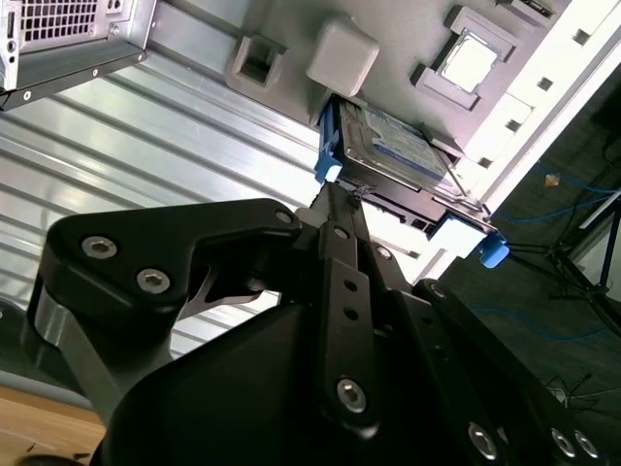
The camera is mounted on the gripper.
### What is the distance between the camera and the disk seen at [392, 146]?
Estimated at 25.1 cm.

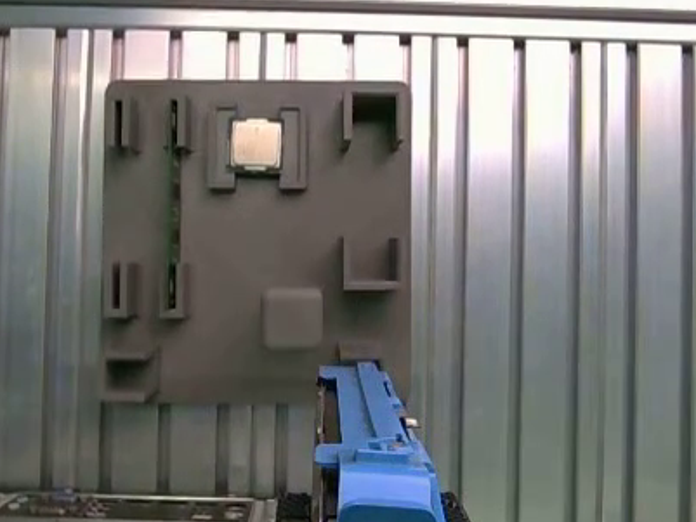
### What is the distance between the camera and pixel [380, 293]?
Estimated at 46.2 cm.

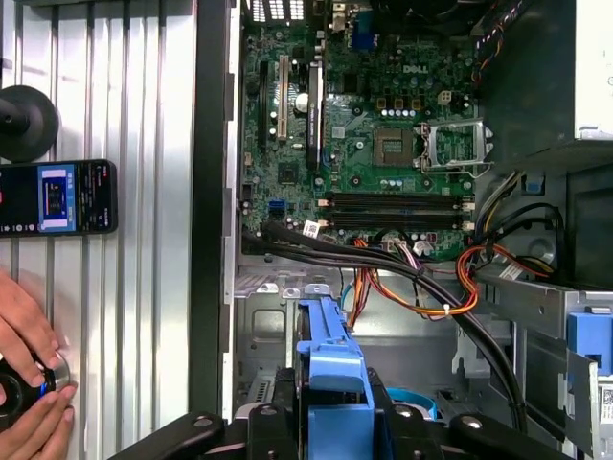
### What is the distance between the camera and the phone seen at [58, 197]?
Estimated at 40.3 cm.

